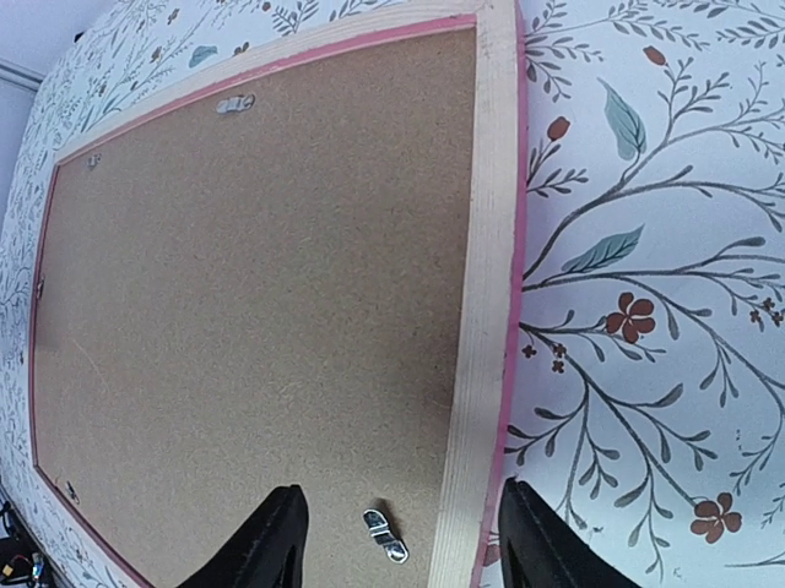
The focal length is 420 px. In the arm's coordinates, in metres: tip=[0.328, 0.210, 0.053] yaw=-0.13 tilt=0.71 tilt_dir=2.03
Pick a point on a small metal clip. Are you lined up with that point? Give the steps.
Small metal clip: pixel (380, 532)
Spot straight below the gripper: (451, 465)
Error right in the picture ≈ -0.027 m
Error up in the picture ≈ -0.029 m
Picture right, in the arm's axes = (cos(yaw), sin(yaw)) = (cos(-0.13), sin(-0.13)) = (0.992, -0.130)
Picture up, in the arm's axes = (-sin(yaw), cos(yaw)) = (0.130, 0.992)
Move = error right · picture right + error up · picture up = -0.027 · (0.992, -0.130) + (-0.029) · (0.130, 0.992) = (-0.031, -0.025) m
Goal = tip + move = (0.328, 0.210) + (-0.031, -0.025) = (0.297, 0.185) m
Length of the move = √((-0.031)² + (-0.025)²) = 0.040 m
Lined up (within 0.02 m)? 0.040 ≥ 0.02, so no
